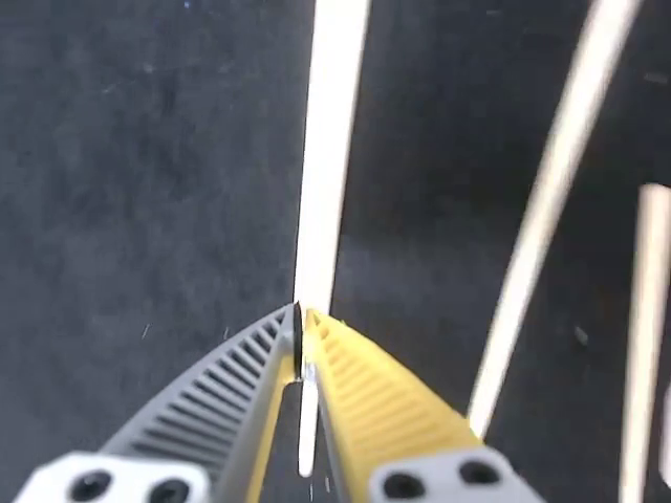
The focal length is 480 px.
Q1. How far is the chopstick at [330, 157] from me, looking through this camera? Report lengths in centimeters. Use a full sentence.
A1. Along the camera's viewing axis, the chopstick at [330, 157] is 13.1 centimeters out.

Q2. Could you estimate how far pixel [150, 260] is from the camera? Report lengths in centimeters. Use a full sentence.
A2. The camera is separated from pixel [150, 260] by 14.6 centimeters.

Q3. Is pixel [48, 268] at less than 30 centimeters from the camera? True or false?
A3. true

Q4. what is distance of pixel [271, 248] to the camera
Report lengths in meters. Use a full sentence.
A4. The camera is separated from pixel [271, 248] by 0.144 meters.

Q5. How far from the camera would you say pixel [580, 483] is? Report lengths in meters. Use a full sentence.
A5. From where the picture was taken, pixel [580, 483] is about 0.186 meters away.

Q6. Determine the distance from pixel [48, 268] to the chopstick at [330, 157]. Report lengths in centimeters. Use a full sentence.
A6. Measured point to point, pixel [48, 268] and the chopstick at [330, 157] are 9.3 centimeters apart.

